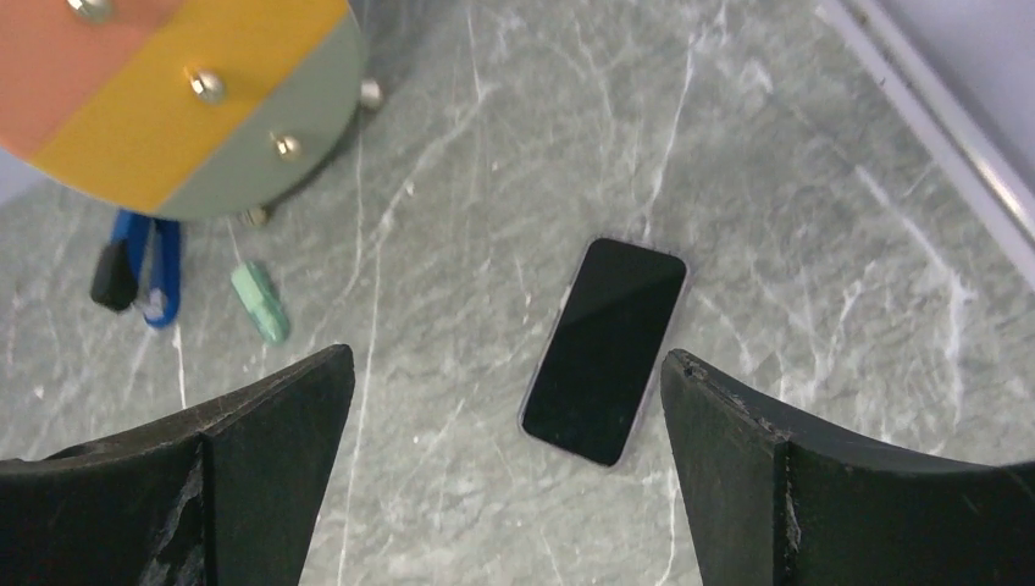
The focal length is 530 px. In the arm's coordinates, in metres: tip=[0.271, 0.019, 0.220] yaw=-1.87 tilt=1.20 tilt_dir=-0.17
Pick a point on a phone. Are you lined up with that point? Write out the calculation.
Phone: at (584, 399)
Where the gripper would land if it went straight down: (629, 413)
Gap right in the image: about -0.029 m
Gap up in the image: about 0.010 m
Image right, in the arm's axes = (cos(yaw), sin(yaw)) = (cos(-1.87), sin(-1.87)) = (-0.295, -0.956)
Image up, in the arm's axes = (-sin(yaw), cos(yaw)) = (0.956, -0.295)
Move = gap right * image right + gap up * image up = -0.029 * (-0.295, -0.956) + 0.010 * (0.956, -0.295) = (0.018, 0.025) m
New position = tip + move = (0.271, 0.019) + (0.018, 0.025) = (0.289, 0.044) m
Length of the move = sqrt(0.018^2 + 0.025^2) = 0.031 m
Lined up (within 0.02 m)? 0.031 >= 0.02, so no
